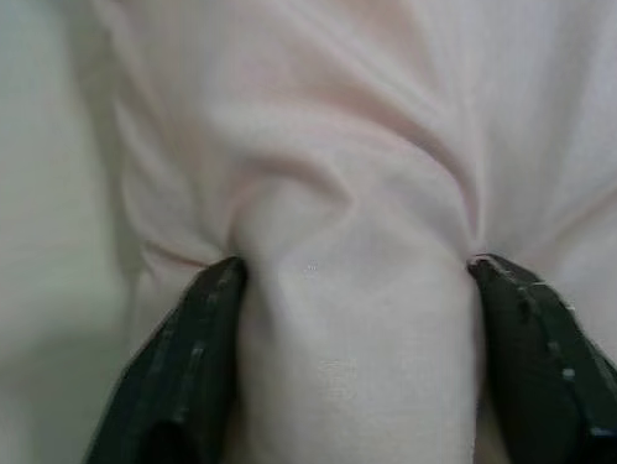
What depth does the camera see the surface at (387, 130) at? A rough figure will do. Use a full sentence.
The surface at (387, 130) sits 10 cm from the camera.
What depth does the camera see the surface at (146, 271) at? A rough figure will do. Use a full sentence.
The surface at (146, 271) sits 13 cm from the camera.
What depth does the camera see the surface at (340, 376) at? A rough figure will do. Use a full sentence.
The surface at (340, 376) sits 8 cm from the camera.
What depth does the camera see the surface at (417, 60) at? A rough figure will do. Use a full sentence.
The surface at (417, 60) sits 10 cm from the camera.
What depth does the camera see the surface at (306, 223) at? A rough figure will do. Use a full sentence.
The surface at (306, 223) sits 9 cm from the camera.
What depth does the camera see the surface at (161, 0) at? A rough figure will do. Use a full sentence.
The surface at (161, 0) sits 11 cm from the camera.
